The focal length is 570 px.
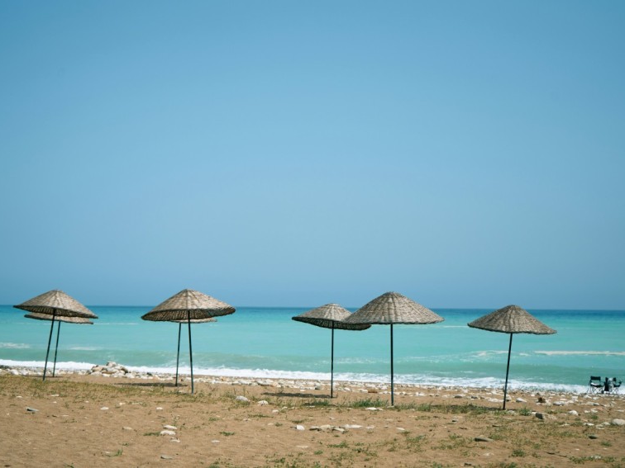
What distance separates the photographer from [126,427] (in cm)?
1041

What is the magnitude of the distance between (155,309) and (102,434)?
7536mm

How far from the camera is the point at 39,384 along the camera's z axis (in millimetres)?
16349

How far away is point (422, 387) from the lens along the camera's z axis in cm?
2334

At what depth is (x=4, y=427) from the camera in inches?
391

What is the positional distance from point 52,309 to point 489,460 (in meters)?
15.3

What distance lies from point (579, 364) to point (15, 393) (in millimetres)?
30257

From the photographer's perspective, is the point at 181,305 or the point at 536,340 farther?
the point at 536,340

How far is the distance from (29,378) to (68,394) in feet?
17.9

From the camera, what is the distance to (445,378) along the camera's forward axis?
89.6 feet

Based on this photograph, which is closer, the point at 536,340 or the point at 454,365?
the point at 454,365

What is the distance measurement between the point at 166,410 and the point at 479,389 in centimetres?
1471

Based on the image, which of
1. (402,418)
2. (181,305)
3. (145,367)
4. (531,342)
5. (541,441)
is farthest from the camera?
(531,342)

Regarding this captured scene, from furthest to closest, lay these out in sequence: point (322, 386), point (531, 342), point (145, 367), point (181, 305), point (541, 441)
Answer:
point (531, 342)
point (145, 367)
point (322, 386)
point (181, 305)
point (541, 441)

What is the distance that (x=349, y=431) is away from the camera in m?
10.8

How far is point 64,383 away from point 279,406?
7.46 meters

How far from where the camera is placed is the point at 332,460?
8.60 metres

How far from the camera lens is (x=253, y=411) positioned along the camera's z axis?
12.9 metres

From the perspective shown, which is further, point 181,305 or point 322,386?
point 322,386

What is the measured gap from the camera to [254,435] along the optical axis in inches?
404

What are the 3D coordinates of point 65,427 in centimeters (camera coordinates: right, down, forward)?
(-442, 347, 1021)

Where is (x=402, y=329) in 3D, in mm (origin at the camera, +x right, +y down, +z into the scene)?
(11134, 11917, 71081)

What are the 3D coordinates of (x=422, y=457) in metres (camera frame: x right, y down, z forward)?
(1.71, 3.51, 8.96)
